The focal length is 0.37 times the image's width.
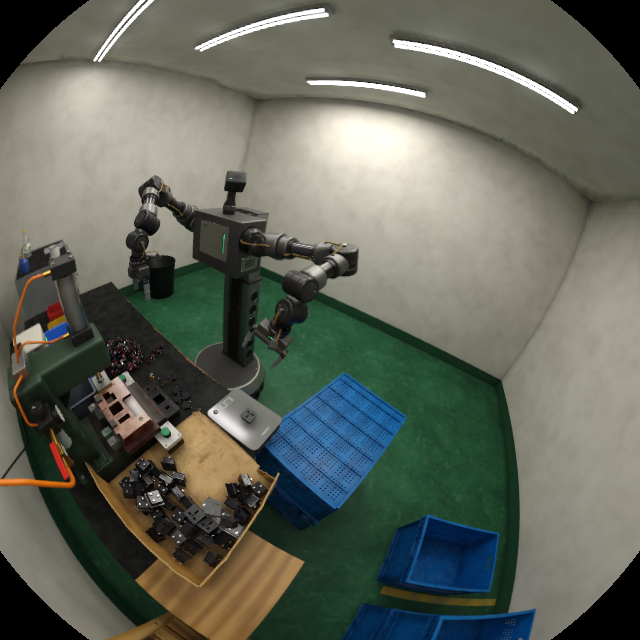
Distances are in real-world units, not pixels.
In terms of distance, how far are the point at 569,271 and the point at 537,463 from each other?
201.7 centimetres

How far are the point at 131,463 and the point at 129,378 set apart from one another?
0.312 m

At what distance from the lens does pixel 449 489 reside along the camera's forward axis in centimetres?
128.4

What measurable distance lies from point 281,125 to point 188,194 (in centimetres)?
153.2

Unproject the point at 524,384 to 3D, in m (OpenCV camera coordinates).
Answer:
(2.246, 0.709, 1.863)

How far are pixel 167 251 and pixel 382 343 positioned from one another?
116.41 inches

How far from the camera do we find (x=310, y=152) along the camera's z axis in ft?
8.001

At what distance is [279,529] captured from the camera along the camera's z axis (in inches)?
36.87

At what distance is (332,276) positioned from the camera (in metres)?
0.747

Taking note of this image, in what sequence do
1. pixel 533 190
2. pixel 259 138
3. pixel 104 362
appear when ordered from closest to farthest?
pixel 104 362 → pixel 533 190 → pixel 259 138

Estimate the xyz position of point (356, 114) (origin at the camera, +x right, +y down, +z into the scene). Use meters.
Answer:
(0.421, -2.370, 2.000)

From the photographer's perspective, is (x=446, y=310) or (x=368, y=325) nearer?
(x=446, y=310)

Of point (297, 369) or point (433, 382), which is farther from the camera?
point (433, 382)

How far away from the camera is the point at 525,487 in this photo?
1.057 m

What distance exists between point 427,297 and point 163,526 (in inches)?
112.37

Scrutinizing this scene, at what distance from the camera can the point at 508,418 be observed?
186.4 centimetres

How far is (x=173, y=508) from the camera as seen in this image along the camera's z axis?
0.402 m

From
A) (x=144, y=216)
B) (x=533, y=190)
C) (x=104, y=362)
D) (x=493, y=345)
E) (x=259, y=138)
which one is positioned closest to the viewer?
(x=104, y=362)

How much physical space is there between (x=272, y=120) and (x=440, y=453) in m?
4.264

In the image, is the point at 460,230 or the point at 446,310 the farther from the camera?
the point at 446,310

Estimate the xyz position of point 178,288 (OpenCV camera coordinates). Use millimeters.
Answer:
(-1817, -405, 2667)

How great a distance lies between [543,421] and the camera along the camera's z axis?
51.01 inches

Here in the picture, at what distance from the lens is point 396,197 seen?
226.5 centimetres
